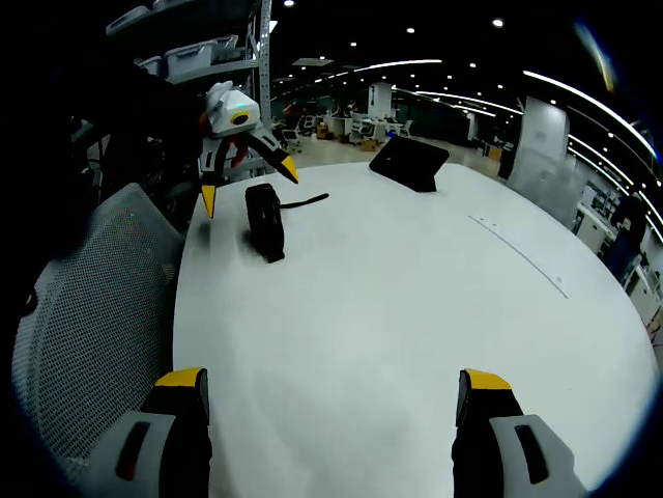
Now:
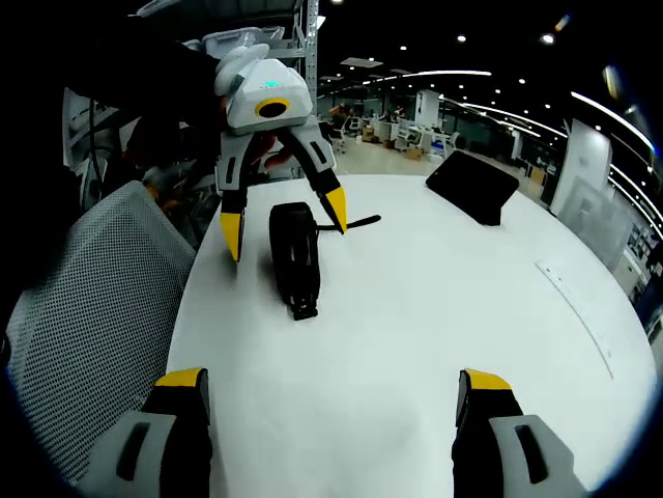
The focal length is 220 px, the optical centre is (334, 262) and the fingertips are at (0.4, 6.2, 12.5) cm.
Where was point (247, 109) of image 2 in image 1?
[226, 120]
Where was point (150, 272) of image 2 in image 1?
[150, 254]
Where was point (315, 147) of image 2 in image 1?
[267, 140]
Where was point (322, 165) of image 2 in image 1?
[274, 147]
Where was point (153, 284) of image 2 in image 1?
[153, 264]
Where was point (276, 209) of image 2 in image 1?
[249, 189]
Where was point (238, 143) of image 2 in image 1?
[215, 143]
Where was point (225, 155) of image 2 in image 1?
[205, 151]
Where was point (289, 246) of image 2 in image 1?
[260, 210]
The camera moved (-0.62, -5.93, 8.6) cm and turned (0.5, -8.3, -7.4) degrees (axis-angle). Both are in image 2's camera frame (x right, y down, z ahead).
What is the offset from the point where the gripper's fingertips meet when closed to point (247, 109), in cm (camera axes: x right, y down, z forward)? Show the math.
Match in image 1: (226, 120)
Lens distortion: too large to triangulate
Depth ~ 13.2 cm
Right of the camera ~ -6.8 cm
Down from the camera ~ -12.0 cm
Offset = (right, down, depth) - fingertips = (-6.8, -12.0, 13.2) - (0.4, 6.2, 12.5) = (-7.2, -18.2, 0.7) cm
If I closed now, would that point be between the fingertips? no
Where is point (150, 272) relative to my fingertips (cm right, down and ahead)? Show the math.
Match in image 1: (150, 254)
Lens distortion: too large to triangulate
Depth ~ 21.2 cm
Right of the camera ~ -23.8 cm
Down from the camera ~ 1.3 cm
Offset = (right, down, depth) - fingertips = (-23.8, 1.3, 21.2) - (0.4, 6.2, 12.5) = (-24.2, -4.9, 8.7) cm
If I closed now, would that point be between the fingertips? no
